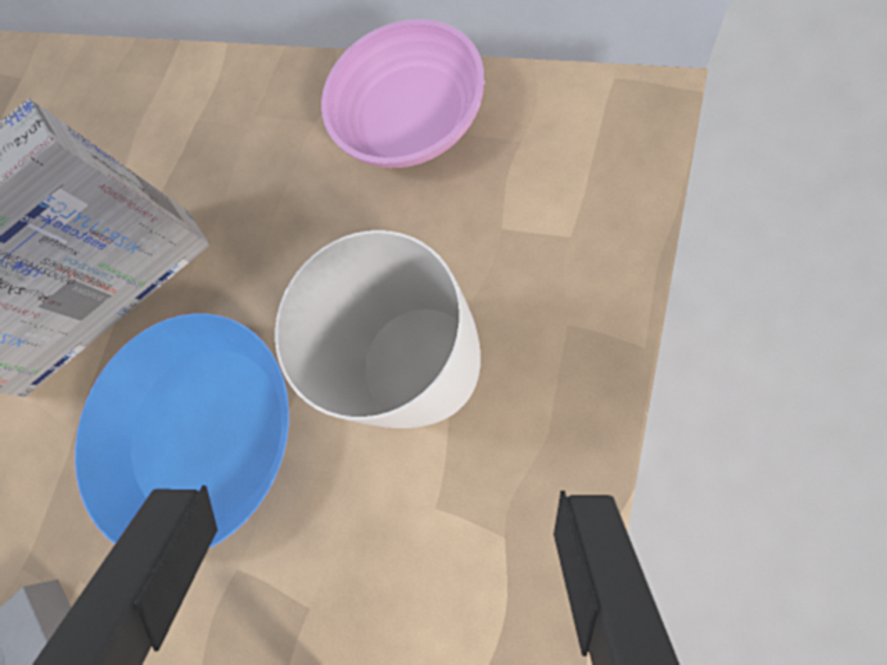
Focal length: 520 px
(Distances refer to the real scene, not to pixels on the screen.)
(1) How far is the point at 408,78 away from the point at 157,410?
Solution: 26.1 cm.
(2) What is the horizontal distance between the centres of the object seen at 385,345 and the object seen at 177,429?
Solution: 13.4 cm.
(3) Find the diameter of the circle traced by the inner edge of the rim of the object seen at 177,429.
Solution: 12.9 cm.
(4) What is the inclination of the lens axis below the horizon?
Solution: 70 degrees.
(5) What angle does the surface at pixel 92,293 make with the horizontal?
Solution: 90 degrees.
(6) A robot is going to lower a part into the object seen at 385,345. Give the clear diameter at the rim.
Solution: 7.5 cm.
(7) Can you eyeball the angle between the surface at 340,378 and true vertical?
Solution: 5 degrees.
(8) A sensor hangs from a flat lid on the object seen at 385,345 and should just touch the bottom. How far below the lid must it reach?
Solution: 8.6 cm.
